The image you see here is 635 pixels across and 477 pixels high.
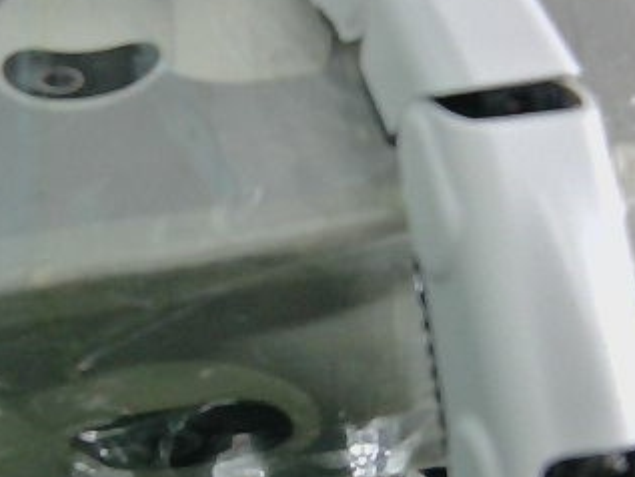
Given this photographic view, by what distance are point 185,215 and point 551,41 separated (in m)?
0.065

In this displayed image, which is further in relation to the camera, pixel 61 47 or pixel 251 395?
pixel 251 395

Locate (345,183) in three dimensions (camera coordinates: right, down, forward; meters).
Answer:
(0.004, -0.008, 0.139)

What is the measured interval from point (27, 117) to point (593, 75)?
3.21 inches

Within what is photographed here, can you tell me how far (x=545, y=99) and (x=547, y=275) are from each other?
0.018m

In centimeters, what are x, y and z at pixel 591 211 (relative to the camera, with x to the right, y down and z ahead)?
(2.4, -0.2, 8.5)

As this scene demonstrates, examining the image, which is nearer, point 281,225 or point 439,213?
point 439,213

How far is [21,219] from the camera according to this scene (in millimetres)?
139

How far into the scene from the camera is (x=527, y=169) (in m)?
0.086

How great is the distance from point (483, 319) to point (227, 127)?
0.227 ft

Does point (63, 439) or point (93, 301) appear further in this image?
point (63, 439)

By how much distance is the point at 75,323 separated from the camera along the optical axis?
0.142m

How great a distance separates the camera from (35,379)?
0.151m

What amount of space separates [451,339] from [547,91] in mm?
25

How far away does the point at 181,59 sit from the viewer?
0.119 metres

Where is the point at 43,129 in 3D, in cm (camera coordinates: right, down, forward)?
(-3.8, -1.5, 12.5)

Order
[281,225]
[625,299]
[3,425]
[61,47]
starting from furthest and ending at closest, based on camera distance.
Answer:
[3,425] > [281,225] > [61,47] > [625,299]

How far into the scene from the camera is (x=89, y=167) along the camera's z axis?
136 mm

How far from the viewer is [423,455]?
0.646ft

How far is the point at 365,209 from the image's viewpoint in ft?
0.451

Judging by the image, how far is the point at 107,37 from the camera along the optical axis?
0.380 feet

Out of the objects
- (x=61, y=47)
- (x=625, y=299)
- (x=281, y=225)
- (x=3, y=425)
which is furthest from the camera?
(x=3, y=425)

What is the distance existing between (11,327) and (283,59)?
2.33 inches
